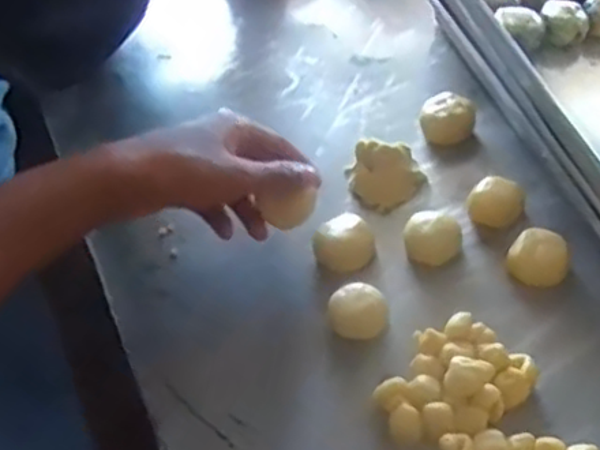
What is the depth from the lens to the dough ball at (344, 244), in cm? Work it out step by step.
Opposite edges: (312, 244), (375, 245)
True span across the view: about 4.3 cm
Span in the image = sqrt((375 - 312)^2 + (245 - 244)^2) = 63 px
Focal length: about 820 px
Distance from the camera = focal length * true span / span in the image = 820 * 4.3 / 63 = 56.0 cm
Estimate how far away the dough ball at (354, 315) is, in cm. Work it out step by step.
Opposite edges: (327, 311), (388, 311)
True span across the view: about 3.9 cm
Span in the image = 388 - 327 = 61 px
Distance from the camera = focal length * true span / span in the image = 820 * 3.9 / 61 = 52.4 cm
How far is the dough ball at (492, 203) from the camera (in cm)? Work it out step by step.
Opposite edges: (466, 203), (524, 203)
True span across the view: about 4.1 cm
Span in the image = 524 - 466 = 58 px
Distance from the camera = focal length * true span / span in the image = 820 * 4.1 / 58 = 58.0 cm
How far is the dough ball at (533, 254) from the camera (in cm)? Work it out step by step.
Opposite edges: (505, 258), (570, 258)
True span across the view: about 4.3 cm
Span in the image = 570 - 505 = 65 px
Distance from the camera = focal length * true span / span in the image = 820 * 4.3 / 65 = 54.2 cm
